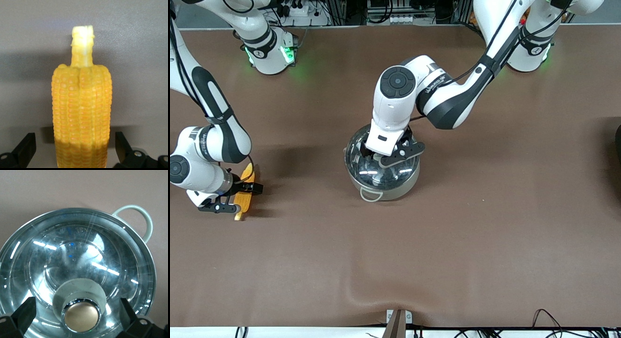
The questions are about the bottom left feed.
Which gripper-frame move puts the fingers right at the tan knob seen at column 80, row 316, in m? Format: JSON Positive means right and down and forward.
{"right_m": 0.004, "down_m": 0.007, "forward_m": -0.012}

